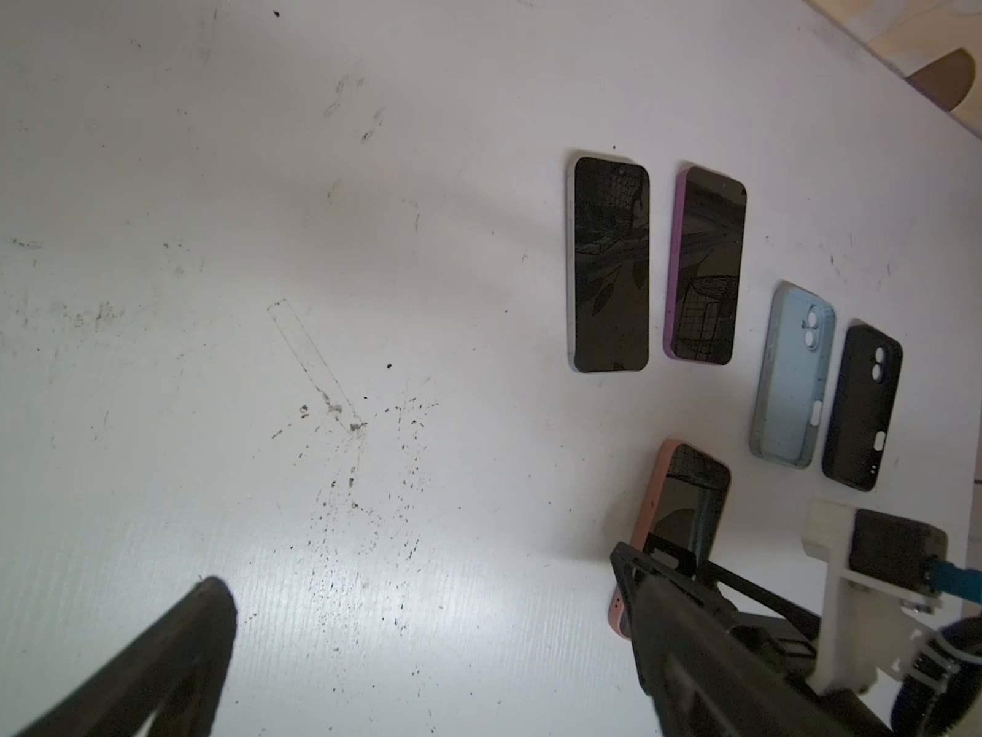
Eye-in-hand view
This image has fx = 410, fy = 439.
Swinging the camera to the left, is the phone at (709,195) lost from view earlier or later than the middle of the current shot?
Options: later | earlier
earlier

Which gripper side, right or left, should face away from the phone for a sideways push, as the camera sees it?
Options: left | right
left

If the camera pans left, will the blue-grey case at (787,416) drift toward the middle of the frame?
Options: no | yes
no

